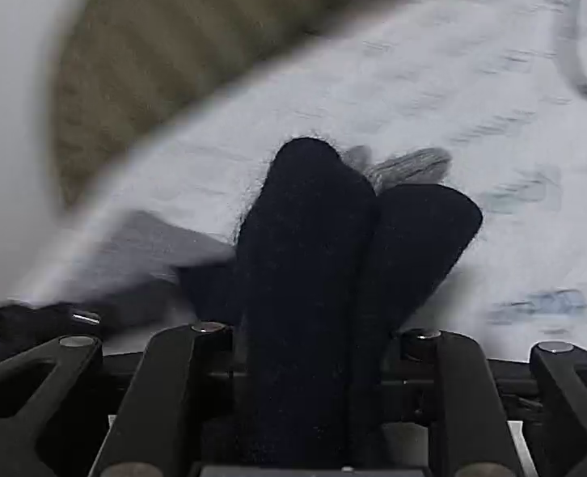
Quick one: the spot at (194, 189) or the spot at (305, 40), which is farther out from the camera? -> The spot at (305, 40).
How far does the spot at (515, 272) lie from the point of view of this shot? -> 21.7 cm.
Estimate depth: the spot at (519, 149). -> 27.2 cm.
